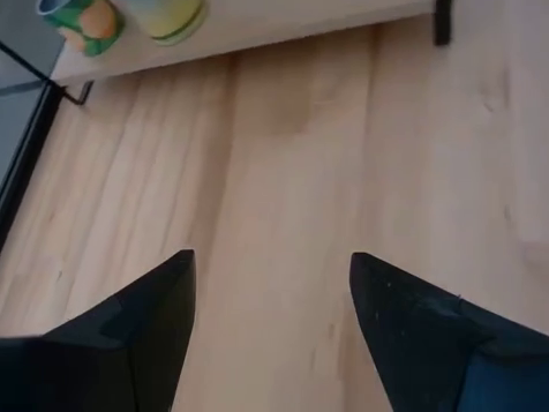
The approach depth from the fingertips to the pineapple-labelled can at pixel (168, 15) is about 10.5 inches.
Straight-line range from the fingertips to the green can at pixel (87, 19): 14.7 inches.
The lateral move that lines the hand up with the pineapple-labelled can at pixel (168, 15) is 3.1 inches to the left.
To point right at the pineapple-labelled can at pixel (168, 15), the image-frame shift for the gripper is up.
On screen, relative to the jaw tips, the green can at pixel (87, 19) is higher.
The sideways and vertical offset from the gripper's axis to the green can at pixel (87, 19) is 6.7 inches to the left and 4.2 inches up.
